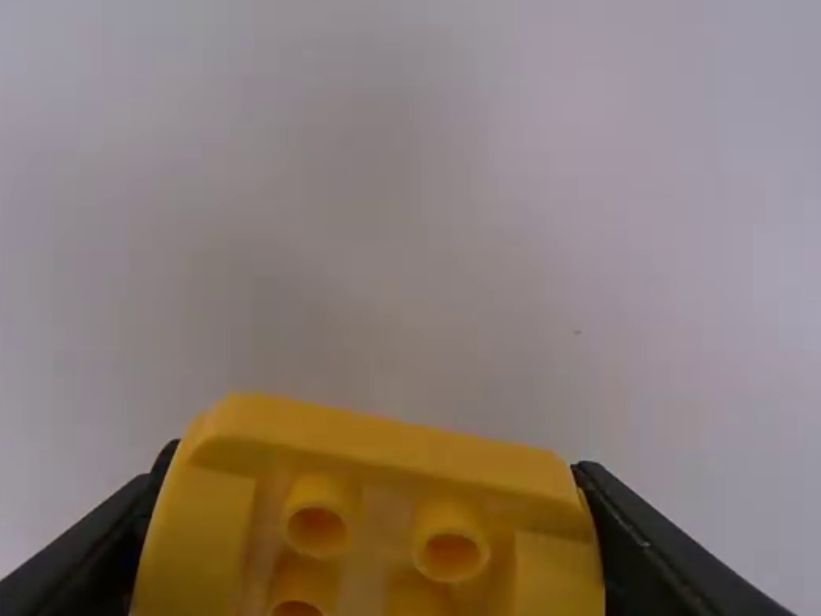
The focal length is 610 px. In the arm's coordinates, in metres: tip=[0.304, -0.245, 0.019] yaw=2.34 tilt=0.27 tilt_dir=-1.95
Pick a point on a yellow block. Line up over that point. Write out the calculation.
Yellow block: at (376, 439)
Spot straight below the gripper: (369, 502)
Gap right in the image ≈ 0.002 m
Gap up in the image ≈ 0.016 m
Image right, in the arm's axes = (cos(yaw), sin(yaw)) = (cos(2.34), sin(2.34)) = (-0.696, 0.718)
Image up, in the arm's axes = (-sin(yaw), cos(yaw)) = (-0.718, -0.696)
Move = gap right · image right + gap up · image up = 0.002 · (-0.696, 0.718) + 0.016 · (-0.718, -0.696) = (-0.013, -0.010) m
Target = tip + move = (0.304, -0.245) + (-0.013, -0.010) = (0.291, -0.255) m
Length of the move = √((-0.013)² + (-0.010)²) = 0.016 m
Already lined up (within 0.02 m)? 0.016 < 0.02, so yes
